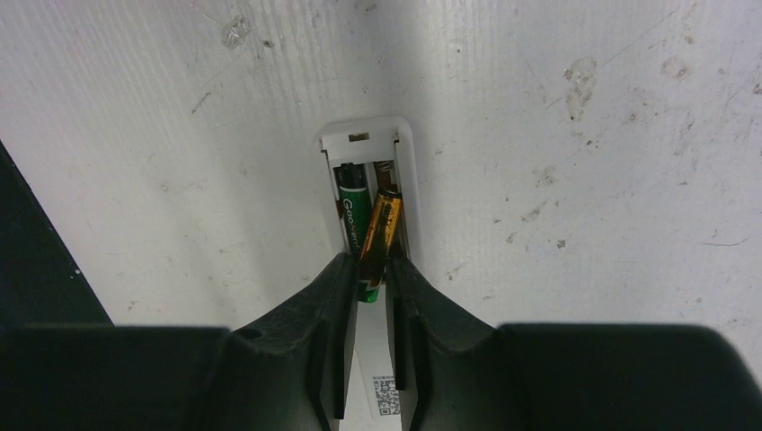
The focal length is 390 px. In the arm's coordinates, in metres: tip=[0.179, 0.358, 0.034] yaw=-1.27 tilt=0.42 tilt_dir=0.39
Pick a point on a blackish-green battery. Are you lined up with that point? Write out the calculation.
Blackish-green battery: at (350, 172)
Spot straight below the gripper: (370, 262)
Gap right in the image ≈ -0.007 m
Gap up in the image ≈ 0.036 m
Image right, in the arm's axes = (cos(yaw), sin(yaw)) = (cos(-1.27), sin(-1.27)) = (0.296, -0.955)
Image up, in the arm's axes = (-sin(yaw), cos(yaw)) = (0.955, 0.296)
Move = gap right × image right + gap up × image up = -0.007 × (0.296, -0.955) + 0.036 × (0.955, 0.296) = (0.032, 0.017) m
Goal = tip + move = (0.179, 0.358) + (0.032, 0.017) = (0.211, 0.375) m
Length of the move = √(0.032² + 0.017²) = 0.036 m
Lined up (within 0.02 m)? 0.036 ≥ 0.02, so no
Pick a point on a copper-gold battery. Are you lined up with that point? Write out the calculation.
Copper-gold battery: at (387, 206)
Spot straight below the gripper: (370, 262)
Gap right in the image ≈ 0.006 m
Gap up in the image ≈ 0.024 m
Image right, in the arm's axes = (cos(yaw), sin(yaw)) = (cos(-1.27), sin(-1.27)) = (0.296, -0.955)
Image up, in the arm's axes = (-sin(yaw), cos(yaw)) = (0.955, 0.296)
Move = gap right × image right + gap up × image up = 0.006 × (0.296, -0.955) + 0.024 × (0.955, 0.296) = (0.025, 0.001) m
Goal = tip + move = (0.179, 0.358) + (0.025, 0.001) = (0.204, 0.359) m
Length of the move = √(0.025² + 0.001²) = 0.025 m
Lined up (within 0.02 m)? 0.025 ≥ 0.02, so no
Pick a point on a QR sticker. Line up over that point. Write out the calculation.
QR sticker: at (385, 391)
Spot straight below the gripper: (370, 262)
Gap right in the image ≈ 0.006 m
Gap up in the image ≈ -0.074 m
Image right, in the arm's axes = (cos(yaw), sin(yaw)) = (cos(-1.27), sin(-1.27)) = (0.296, -0.955)
Image up, in the arm's axes = (-sin(yaw), cos(yaw)) = (0.955, 0.296)
Move = gap right × image right + gap up × image up = 0.006 × (0.296, -0.955) + (-0.074) × (0.955, 0.296) = (-0.069, -0.028) m
Goal = tip + move = (0.179, 0.358) + (-0.069, -0.028) = (0.110, 0.330) m
Length of the move = √((-0.069)² + (-0.028)²) = 0.074 m
Lined up before the move (within 0.02 m)? 0.074 ≥ 0.02, so no
